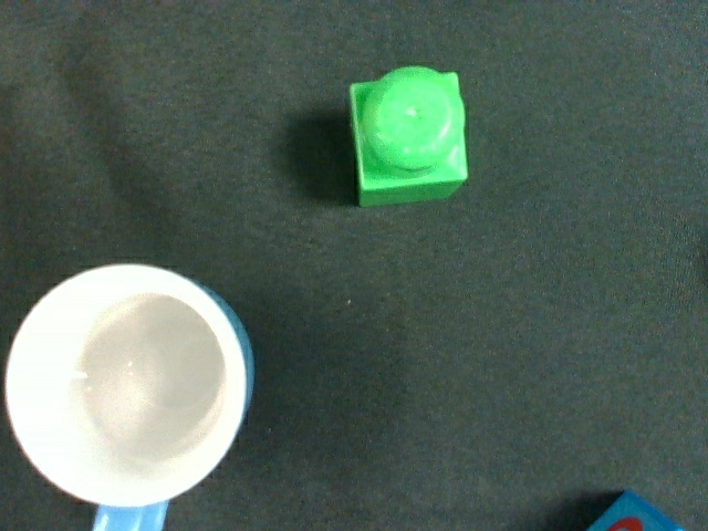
Input: Does the white-and-blue mug seen at [125, 382] measure wider than 9.1 centimetres across? True or false?
Output: false
